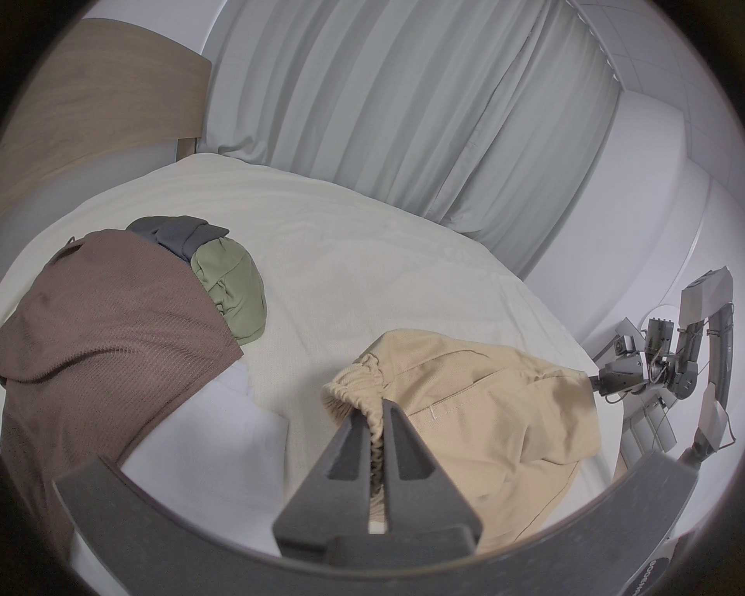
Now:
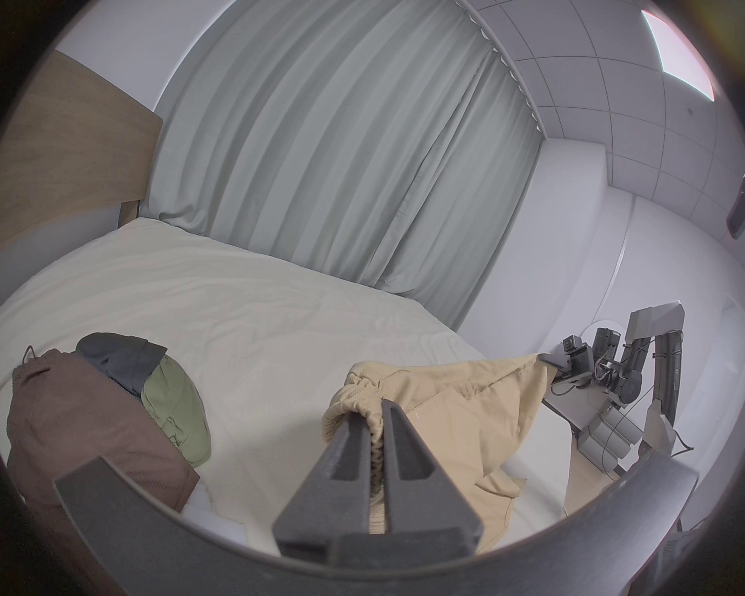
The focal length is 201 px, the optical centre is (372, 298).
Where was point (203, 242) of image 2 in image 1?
[264, 169]
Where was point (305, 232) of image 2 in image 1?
[369, 159]
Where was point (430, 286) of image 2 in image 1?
[499, 229]
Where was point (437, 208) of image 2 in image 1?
[511, 142]
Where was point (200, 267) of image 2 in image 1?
[263, 184]
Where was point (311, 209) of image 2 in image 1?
[375, 135]
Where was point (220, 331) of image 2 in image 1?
[286, 228]
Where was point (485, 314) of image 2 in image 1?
[553, 270]
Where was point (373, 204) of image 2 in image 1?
[442, 132]
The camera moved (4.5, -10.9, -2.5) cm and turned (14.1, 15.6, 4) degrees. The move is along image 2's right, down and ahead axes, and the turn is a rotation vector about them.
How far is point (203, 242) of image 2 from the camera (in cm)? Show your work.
Match in image 1: (264, 169)
Lens distortion: too large to triangulate
Estimated depth ≈ 72.8 cm
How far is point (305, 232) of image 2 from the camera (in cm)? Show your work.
Match in image 1: (369, 159)
Lens distortion: too large to triangulate
Estimated depth ≈ 107.9 cm
